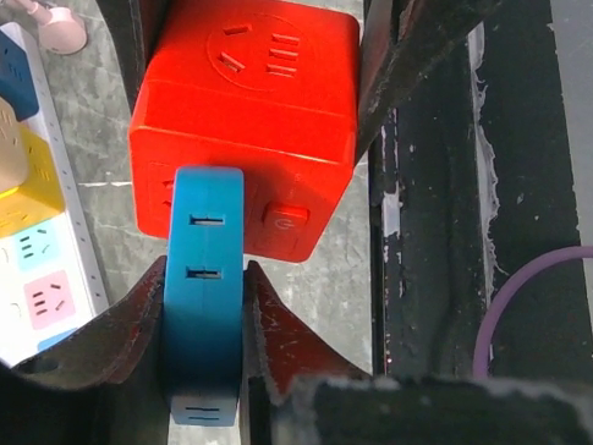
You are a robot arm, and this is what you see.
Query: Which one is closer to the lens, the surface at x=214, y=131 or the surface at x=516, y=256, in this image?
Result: surface at x=214, y=131
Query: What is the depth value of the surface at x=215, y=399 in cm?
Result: 11
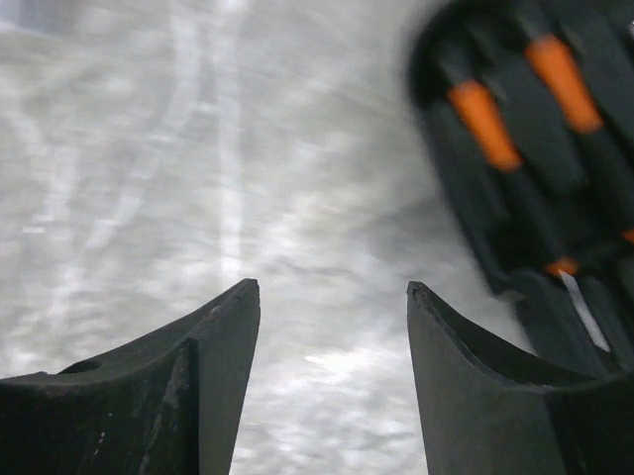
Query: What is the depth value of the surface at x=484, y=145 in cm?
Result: 16
